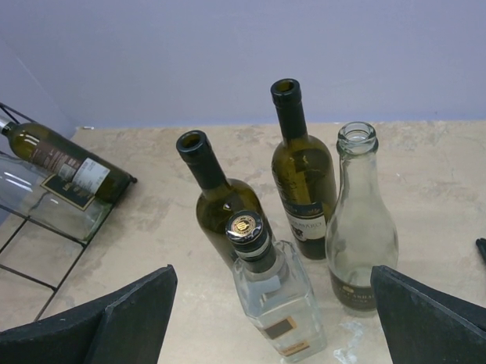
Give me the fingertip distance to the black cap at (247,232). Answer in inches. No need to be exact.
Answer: 4
